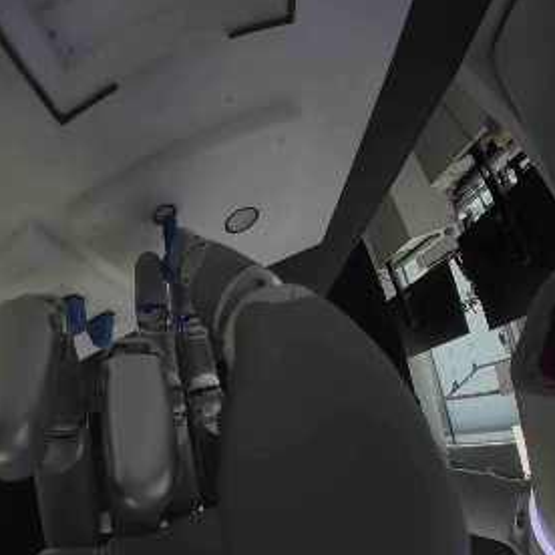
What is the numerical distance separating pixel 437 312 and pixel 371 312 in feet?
1.270

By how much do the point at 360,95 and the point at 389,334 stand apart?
58.52 inches

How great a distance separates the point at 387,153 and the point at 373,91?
0.227 feet

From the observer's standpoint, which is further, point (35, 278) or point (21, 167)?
point (35, 278)

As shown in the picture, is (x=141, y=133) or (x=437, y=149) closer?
(x=141, y=133)

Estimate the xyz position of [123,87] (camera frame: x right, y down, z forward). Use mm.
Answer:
(-47, -52, 74)

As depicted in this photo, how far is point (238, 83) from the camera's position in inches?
3.78

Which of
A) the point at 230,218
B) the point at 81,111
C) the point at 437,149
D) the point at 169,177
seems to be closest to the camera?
the point at 81,111

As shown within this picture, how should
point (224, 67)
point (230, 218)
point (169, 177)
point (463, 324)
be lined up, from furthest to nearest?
point (463, 324), point (230, 218), point (169, 177), point (224, 67)

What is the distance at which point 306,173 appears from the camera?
16.9 centimetres

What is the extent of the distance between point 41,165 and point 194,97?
0.059 m

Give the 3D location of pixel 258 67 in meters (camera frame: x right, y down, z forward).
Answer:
(-0.006, -0.064, 0.094)

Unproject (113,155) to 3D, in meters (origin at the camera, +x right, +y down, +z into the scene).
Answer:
(-0.061, -0.041, 0.091)

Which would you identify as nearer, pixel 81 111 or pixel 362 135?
pixel 81 111

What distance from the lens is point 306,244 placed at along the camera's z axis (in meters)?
0.271

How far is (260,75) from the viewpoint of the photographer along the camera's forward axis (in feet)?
0.320

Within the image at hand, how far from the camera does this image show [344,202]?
23.1cm

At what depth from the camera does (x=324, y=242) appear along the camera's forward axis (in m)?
0.291

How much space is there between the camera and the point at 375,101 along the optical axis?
139 mm

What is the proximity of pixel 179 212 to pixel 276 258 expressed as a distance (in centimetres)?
13.6

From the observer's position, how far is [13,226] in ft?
0.262

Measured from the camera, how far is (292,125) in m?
0.128

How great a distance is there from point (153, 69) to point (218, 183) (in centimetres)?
6.1
